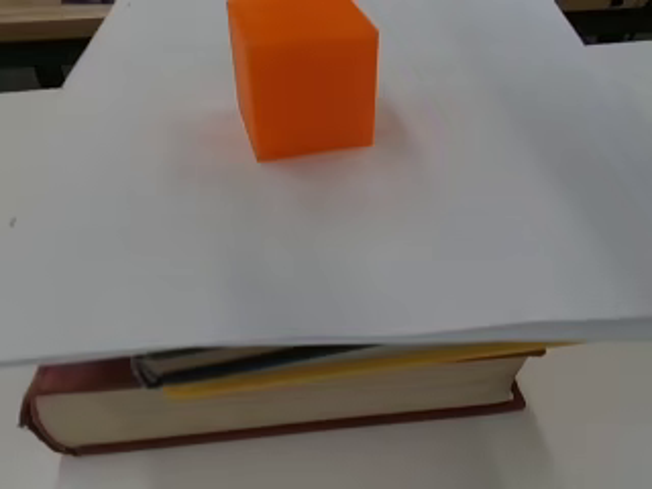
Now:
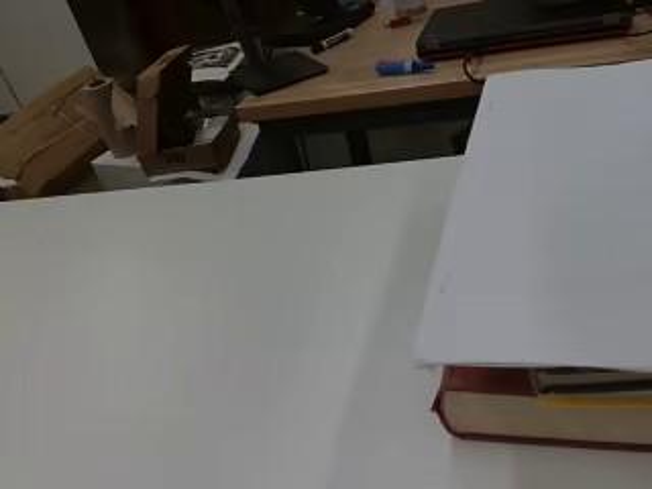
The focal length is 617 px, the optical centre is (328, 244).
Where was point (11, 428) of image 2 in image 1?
out of view
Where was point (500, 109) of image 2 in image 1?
[132, 4]
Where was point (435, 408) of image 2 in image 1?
[25, 422]
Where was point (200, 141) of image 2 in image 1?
out of view
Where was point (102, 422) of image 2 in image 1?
out of view
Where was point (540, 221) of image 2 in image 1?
[157, 142]
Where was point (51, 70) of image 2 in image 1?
out of view
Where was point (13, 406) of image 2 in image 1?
out of view
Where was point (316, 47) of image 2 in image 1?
out of view
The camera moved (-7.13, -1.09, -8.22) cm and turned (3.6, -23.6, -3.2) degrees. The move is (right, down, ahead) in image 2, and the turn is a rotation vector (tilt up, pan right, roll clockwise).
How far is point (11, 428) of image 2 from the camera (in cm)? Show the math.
In image 1: out of view, so can't triangulate
Depth ≈ 42.5 cm
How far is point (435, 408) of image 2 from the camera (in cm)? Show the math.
In image 1: (25, 422)
Lens distortion: small
Corrected for the turn = (25, 422) rotated by (-3.6, 23.6, 3.2) degrees = (288, 435)
Disparity in x = 288 − 435 = -147 px
Pixels from centre = 288 − 328 = -40 px
Depth = (focal length × move right − pixels from centre × move ahead) ÷ disparity = (617 × (-7.13) − (-40) × (-8.22)) ÷ (-147) = (-4399.21 − 328.8) ÷ (-147) = -4728.01 ÷ (-147) = 32.2 cm
